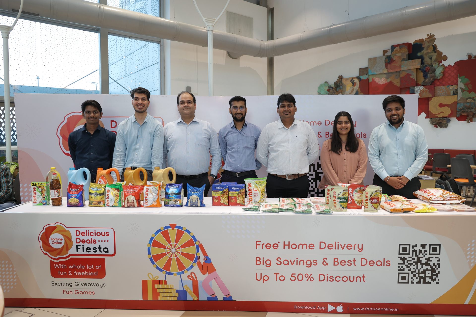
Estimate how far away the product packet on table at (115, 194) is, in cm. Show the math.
Opposite edges: (115, 182), (115, 206)
Actual span ≈ 18.4 cm
Span in pixels = 206 − 182 = 24 px
Focal length ≈ 320 px
Depth = focal length × actual span ÷ span in pixels = 320 × 18.4 ÷ 24 = 245.3 cm
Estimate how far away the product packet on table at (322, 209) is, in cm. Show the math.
Opposite edges: (313, 209), (331, 209)
Actual span ≈ 12.2 cm
Span in pixels = 331 − 313 = 18 px
Depth = focal length × actual span ÷ span in pixels = 320 × 12.2 ÷ 18 = 216.9 cm
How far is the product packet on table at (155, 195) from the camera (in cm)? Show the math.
Opposite edges: (153, 181), (153, 207)
Actual span ≈ 19.5 cm
Span in pixels = 207 − 181 = 26 px
Depth = focal length × actual span ÷ span in pixels = 320 × 19.5 ÷ 26 = 240.0 cm
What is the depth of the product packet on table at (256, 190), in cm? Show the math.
Opposite edges: (255, 178), (255, 202)
Actual span ≈ 19.3 cm
Span in pixels = 202 − 178 = 24 px
Depth = focal length × actual span ÷ span in pixels = 320 × 19.3 ÷ 24 = 257.3 cm
